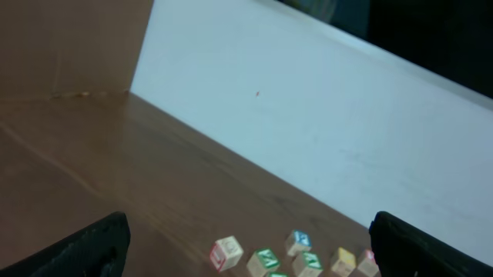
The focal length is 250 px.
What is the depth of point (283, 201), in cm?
55.8
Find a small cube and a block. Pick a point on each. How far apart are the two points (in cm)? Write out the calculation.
Small cube: at (306, 265), depth ≈ 37.3 cm
Block: at (226, 251), depth ≈ 33.1 cm
Difference in the image plane ≈ 12.3 cm
Depth difference = 37.3 − 33.1 = 4.2 cm
Distance = √(difference in the image plane² + depth difference²) = √(12.3² + 4.2²) = 13.0 cm
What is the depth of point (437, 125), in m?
0.521
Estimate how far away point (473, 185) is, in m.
0.528
